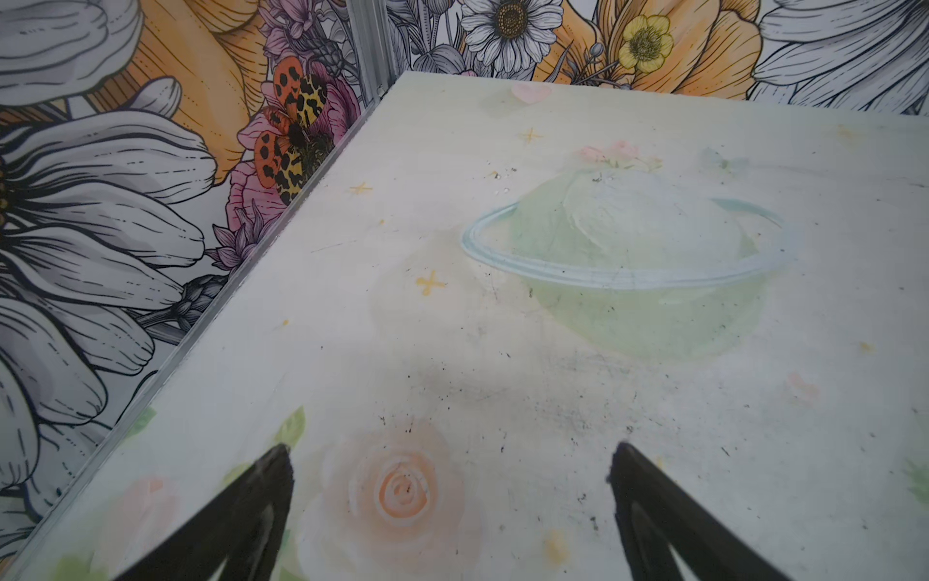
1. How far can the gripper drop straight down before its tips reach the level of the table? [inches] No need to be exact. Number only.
4
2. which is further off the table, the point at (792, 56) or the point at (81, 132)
point at (81, 132)
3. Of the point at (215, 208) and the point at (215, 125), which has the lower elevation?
point at (215, 208)
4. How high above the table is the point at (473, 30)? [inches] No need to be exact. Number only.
2
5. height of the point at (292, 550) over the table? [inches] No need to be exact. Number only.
0
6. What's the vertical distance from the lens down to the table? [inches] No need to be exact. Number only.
8
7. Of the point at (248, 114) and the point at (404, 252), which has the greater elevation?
point at (248, 114)
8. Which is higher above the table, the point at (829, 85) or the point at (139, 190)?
point at (139, 190)
